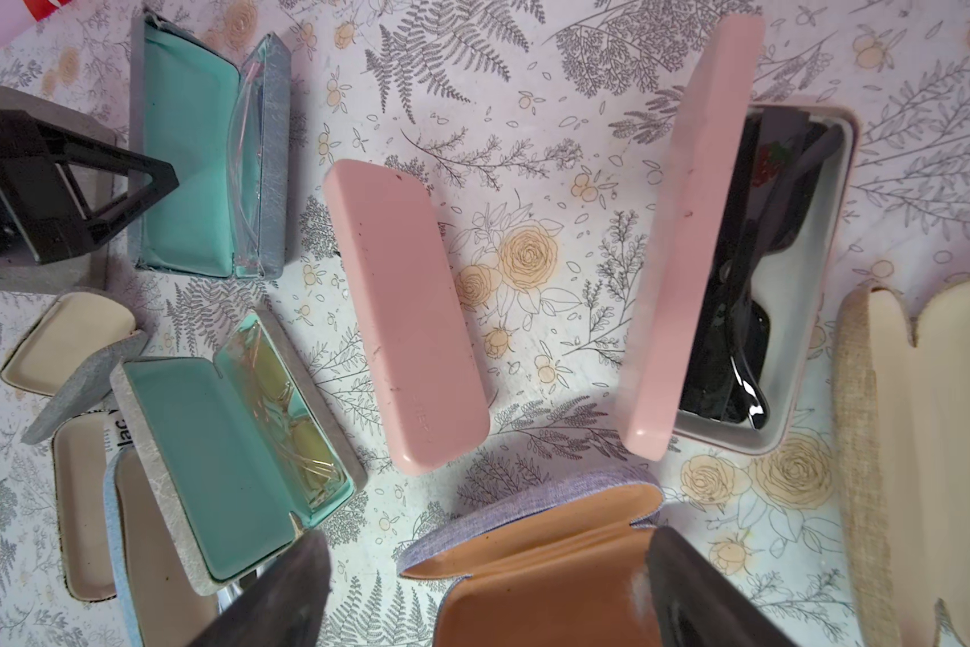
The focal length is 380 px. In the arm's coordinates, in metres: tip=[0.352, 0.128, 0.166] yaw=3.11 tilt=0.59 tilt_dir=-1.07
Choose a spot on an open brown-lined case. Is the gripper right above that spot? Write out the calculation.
Open brown-lined case: at (538, 604)
Going straight down, the gripper lands at: (568, 434)
Gap right in the image: about -0.015 m
Gap up in the image: about -0.091 m
Image right, in the arm's axes = (cos(yaw), sin(yaw)) = (cos(3.11), sin(3.11)) = (-1.000, 0.032)
Image up, in the arm's axes = (-sin(yaw), cos(yaw)) = (-0.032, -1.000)
Move = gap right * image right + gap up * image up = -0.015 * (-1.000, 0.032) + (-0.091) * (-0.032, -1.000) = (0.018, 0.091) m
New position = tip + move = (0.352, 0.128) + (0.018, 0.091) = (0.370, 0.219) m
Distance to move = sqrt(0.018^2 + 0.091^2) = 0.093 m
Lined up (within 0.02 m)? 0.093 >= 0.02, so no
